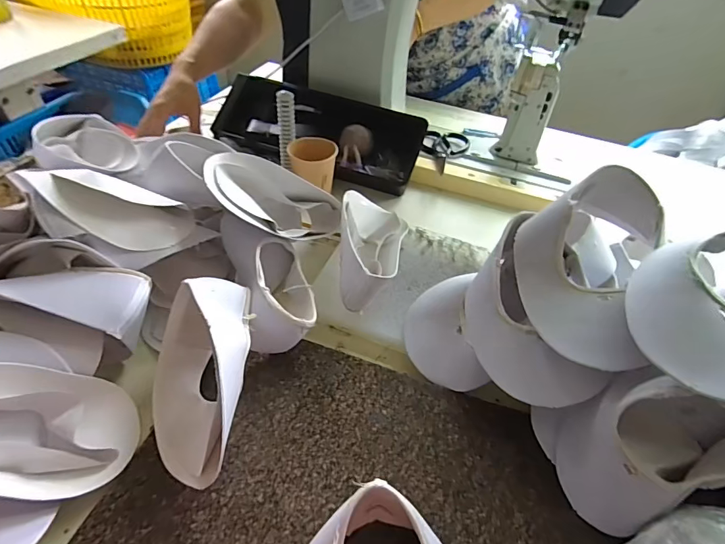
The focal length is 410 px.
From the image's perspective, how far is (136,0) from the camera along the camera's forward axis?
1.18 metres

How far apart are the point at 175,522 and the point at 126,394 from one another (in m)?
0.14

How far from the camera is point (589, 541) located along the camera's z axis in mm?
338

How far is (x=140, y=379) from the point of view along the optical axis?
44.6 cm

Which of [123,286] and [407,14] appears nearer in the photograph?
[123,286]

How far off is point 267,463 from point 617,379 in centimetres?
32.0

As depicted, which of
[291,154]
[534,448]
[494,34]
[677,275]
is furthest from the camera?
[494,34]

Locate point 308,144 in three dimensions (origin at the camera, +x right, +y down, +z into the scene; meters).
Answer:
(-0.079, -0.188, 0.613)

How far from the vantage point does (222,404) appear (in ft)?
1.08

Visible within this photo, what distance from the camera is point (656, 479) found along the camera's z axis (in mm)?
318

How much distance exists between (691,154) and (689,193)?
151mm

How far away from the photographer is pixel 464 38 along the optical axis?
0.87m

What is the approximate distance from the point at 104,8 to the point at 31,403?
3.983 feet

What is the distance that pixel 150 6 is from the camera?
120.1 cm

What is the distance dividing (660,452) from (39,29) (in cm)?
145.7

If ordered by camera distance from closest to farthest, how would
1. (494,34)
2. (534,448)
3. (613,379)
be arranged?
(613,379) → (534,448) → (494,34)

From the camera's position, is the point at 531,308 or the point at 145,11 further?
the point at 145,11

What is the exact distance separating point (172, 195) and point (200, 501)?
31.7cm

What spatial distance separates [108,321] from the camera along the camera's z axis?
39.3cm

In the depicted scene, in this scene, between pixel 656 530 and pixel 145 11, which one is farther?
pixel 145 11

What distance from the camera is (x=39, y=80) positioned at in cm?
133.1

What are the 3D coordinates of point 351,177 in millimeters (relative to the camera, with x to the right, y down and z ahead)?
(-17, -151, 662)

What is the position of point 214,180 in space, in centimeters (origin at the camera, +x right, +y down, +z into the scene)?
(-15.8, -9.7, 44.8)
